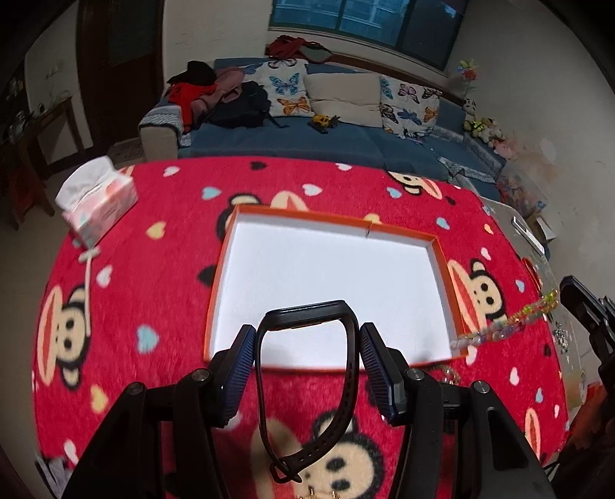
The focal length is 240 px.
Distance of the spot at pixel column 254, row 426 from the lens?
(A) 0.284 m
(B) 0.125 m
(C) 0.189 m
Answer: C
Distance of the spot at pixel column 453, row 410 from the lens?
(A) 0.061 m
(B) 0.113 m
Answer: A
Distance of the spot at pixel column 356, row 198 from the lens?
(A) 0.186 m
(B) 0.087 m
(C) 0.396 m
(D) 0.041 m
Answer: C
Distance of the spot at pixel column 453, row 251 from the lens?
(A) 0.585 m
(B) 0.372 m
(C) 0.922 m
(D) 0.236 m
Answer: B
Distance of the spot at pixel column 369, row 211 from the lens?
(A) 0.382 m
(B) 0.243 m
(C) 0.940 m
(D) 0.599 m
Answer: A
